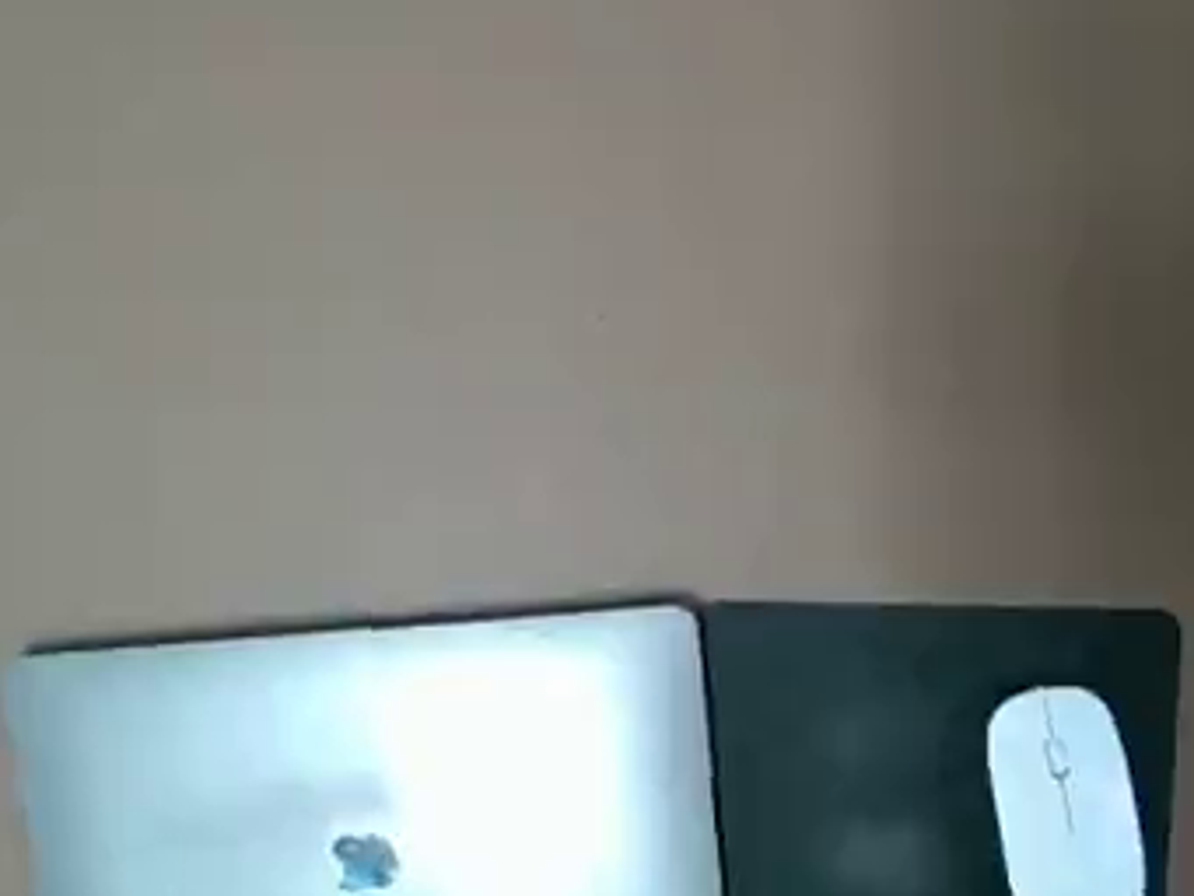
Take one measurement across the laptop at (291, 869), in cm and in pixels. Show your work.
Physical span ≈ 30.3 cm
Edges: (37, 889), (714, 837)
Span in the image = √((714 - 37)² + (889 - 837)²) = 679 px
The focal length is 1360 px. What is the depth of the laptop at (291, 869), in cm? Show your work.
Distance from the camera = focal length · physical span / span in the image = 1360 · 30.3 / 679 = 60.7 cm
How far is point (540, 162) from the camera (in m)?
0.568
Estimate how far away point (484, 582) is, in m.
0.589
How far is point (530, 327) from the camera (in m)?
0.576
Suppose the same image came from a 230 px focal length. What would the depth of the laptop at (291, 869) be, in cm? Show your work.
Distance from the camera = focal length · physical span / span in the image = 230 · 30.3 / 679 = 10.3 cm
